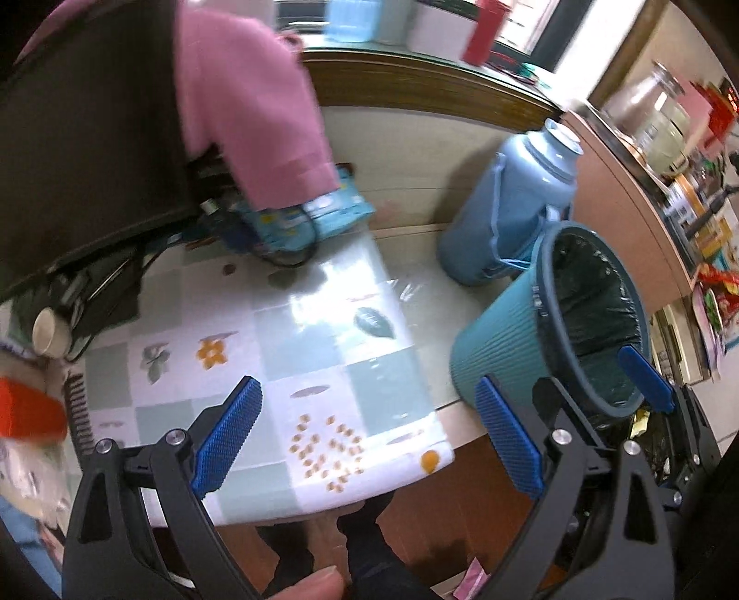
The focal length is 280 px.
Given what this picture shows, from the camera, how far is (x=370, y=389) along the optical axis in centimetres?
34.1

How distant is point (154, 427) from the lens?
26.4cm

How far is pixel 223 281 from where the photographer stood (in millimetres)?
365

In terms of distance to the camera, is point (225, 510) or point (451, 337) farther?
point (451, 337)

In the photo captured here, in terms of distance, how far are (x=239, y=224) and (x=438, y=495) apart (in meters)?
1.13

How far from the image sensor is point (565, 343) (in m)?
0.22

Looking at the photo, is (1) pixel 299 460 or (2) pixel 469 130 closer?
(1) pixel 299 460

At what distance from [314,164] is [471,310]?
44.5 cm

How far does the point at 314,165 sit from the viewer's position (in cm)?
28.3

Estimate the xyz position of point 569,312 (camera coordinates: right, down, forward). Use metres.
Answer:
(0.368, 0.022, 0.425)

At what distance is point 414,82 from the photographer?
322 millimetres

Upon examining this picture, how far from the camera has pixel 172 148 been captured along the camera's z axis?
218 millimetres

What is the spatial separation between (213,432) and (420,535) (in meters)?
1.18

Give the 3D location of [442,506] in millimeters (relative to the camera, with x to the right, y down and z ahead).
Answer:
(296, 822, 887)

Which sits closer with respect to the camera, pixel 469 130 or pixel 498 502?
pixel 469 130

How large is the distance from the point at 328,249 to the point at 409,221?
0.33 m

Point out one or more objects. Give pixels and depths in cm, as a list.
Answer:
- patterned tablecloth (287, 342): 34.9 cm

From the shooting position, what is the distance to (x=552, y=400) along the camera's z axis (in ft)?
0.33
